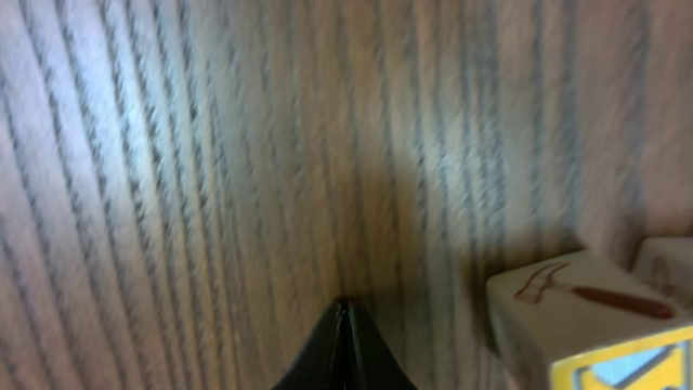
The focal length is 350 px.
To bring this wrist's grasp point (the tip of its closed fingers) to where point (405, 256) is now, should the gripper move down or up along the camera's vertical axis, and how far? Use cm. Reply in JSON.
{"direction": "up", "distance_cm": 1.8}

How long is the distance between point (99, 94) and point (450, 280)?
0.317 feet

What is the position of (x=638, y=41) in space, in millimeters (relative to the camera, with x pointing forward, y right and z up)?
(77, 65, 34)

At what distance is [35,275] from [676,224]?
16.8cm

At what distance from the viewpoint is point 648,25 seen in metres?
0.076

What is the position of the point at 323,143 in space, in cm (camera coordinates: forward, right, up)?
(8.3, -0.5, 1.2)

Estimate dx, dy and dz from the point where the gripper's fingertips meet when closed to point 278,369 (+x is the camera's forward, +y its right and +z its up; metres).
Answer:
(0.007, -0.019, -0.017)

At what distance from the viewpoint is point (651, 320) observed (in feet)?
0.223

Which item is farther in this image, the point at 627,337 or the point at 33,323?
the point at 33,323

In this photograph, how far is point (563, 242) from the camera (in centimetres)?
9.2

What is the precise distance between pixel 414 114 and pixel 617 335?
0.197 ft

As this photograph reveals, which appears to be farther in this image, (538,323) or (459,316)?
(459,316)

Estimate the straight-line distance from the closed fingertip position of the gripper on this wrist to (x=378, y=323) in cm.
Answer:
1.1

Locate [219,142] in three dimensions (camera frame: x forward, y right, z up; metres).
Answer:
(0.082, -0.029, 0.012)

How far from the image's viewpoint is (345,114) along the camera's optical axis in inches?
3.18

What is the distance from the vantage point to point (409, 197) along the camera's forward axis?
0.285 feet

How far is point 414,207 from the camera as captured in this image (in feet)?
0.288

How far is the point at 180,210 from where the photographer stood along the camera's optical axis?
0.087 meters

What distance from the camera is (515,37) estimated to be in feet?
0.250

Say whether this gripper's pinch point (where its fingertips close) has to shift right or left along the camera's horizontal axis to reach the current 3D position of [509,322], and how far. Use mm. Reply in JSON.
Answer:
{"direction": "right", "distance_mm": 39}

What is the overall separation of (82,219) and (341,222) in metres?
0.065

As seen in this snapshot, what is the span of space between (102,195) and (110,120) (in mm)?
19

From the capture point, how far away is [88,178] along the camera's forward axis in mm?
84
